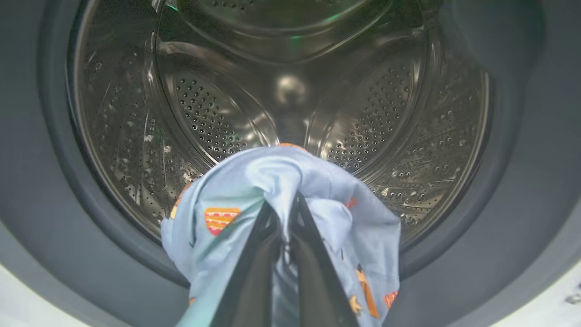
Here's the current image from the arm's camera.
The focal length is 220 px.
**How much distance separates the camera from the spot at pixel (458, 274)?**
13.9 centimetres

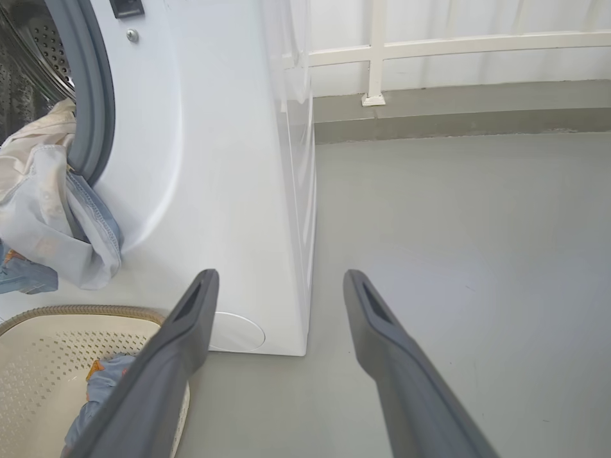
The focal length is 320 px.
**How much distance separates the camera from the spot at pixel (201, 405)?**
42.0 centimetres

